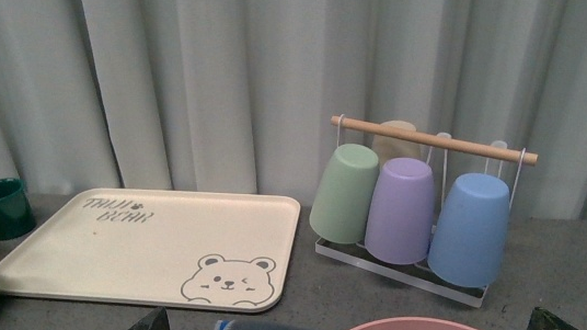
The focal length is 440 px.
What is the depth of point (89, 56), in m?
0.649
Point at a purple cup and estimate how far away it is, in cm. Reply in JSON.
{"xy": [402, 209], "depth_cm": 47.3}
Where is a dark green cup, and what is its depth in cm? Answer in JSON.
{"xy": [0, 204], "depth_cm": 62.6}
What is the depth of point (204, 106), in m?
0.645
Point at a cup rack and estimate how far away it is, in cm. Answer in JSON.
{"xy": [418, 275], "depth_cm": 53.8}
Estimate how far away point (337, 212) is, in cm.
52.3
